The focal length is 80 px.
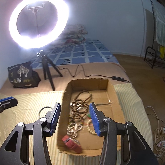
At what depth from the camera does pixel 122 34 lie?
1256mm

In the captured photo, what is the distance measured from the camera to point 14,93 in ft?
1.16

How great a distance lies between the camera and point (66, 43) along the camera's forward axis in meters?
0.99

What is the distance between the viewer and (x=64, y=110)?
234mm

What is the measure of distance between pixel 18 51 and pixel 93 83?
90.0cm

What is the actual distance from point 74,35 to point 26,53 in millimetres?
681

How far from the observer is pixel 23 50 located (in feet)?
2.31

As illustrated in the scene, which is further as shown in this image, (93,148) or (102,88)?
(102,88)

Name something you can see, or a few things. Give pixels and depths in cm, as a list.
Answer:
- shallow cardboard box (115, 91): 25.2 cm
- red-strapped watch (72, 143): 13.9 cm
- remote (117, 78): 38.9 cm

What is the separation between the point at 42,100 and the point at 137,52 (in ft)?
6.79

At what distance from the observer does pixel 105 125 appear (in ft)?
0.24

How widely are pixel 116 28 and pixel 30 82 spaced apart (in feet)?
5.48

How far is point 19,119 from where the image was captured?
230 millimetres

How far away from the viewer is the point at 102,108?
270mm

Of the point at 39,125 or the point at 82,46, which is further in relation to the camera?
the point at 82,46

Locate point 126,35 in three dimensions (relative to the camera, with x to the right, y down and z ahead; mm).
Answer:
(969, -987, 1246)

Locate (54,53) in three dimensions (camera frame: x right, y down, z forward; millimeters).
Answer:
(-320, -345, 835)

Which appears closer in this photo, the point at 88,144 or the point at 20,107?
the point at 88,144
